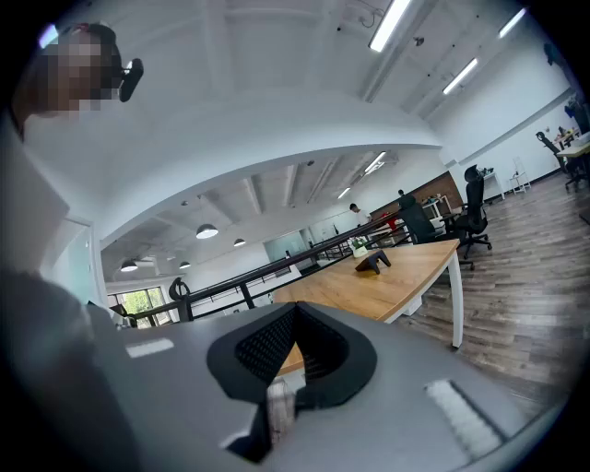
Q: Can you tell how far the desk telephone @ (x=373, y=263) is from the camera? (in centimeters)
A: 69.6 centimeters
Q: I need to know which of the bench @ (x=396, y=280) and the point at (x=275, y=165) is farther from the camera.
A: the point at (x=275, y=165)
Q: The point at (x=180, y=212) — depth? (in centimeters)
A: 388.4 centimeters
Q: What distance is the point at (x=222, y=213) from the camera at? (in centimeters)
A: 520.8 centimeters
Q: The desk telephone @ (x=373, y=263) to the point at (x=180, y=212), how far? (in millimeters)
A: 5445 millimeters
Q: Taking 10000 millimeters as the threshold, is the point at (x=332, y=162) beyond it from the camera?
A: no
